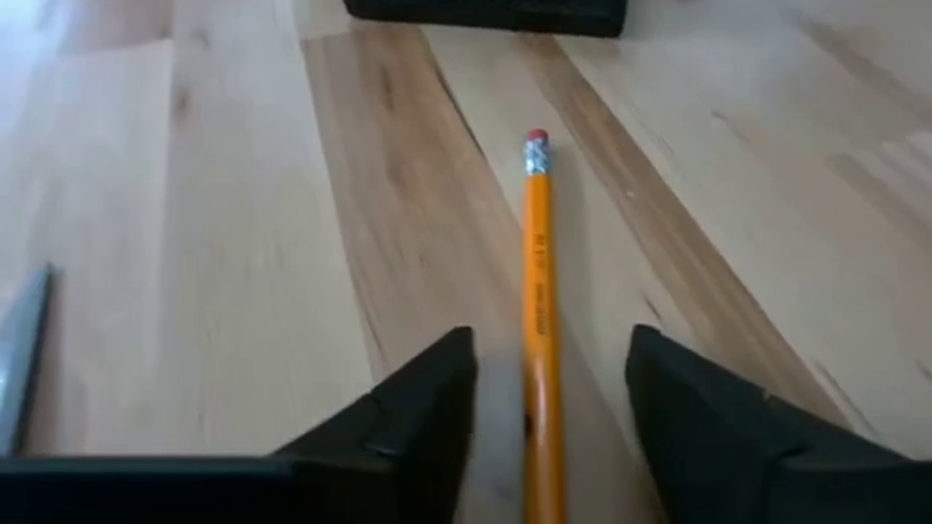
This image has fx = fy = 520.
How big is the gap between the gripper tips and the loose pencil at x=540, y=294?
0.016 metres
